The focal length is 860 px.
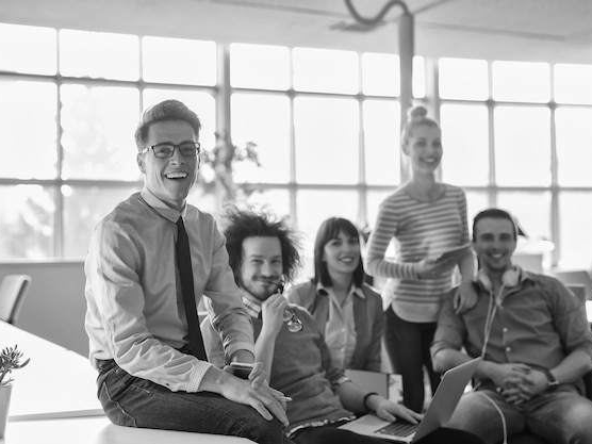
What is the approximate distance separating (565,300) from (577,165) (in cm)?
791

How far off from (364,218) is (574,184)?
2.95 metres

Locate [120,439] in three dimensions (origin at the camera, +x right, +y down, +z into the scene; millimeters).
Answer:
(-351, 435, 1728)

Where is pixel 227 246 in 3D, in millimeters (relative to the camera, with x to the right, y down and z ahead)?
(-224, 80, 2819)

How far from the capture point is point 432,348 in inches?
128

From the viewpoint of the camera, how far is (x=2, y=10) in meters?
7.51

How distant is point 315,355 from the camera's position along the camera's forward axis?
2.76 meters

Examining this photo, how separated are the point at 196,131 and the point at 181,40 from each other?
709cm

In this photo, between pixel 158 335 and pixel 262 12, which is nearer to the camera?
pixel 158 335

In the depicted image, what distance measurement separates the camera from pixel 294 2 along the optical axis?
763 cm

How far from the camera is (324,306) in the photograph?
340 cm

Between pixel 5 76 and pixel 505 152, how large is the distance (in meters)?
5.73

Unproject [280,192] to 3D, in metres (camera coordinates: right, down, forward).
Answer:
(-0.16, -0.32, 9.17)

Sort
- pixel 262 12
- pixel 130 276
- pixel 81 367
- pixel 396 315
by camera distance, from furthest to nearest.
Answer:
pixel 262 12 > pixel 396 315 > pixel 81 367 > pixel 130 276

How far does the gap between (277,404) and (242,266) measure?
1088 millimetres

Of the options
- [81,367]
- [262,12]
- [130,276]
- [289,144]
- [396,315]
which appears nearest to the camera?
[130,276]

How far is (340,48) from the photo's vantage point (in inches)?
367

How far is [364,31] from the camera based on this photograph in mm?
8518

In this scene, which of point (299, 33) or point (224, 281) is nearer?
point (224, 281)

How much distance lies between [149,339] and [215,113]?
7.34 meters

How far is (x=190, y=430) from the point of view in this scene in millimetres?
1756

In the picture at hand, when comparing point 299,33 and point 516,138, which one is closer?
point 299,33

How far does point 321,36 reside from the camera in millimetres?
8801
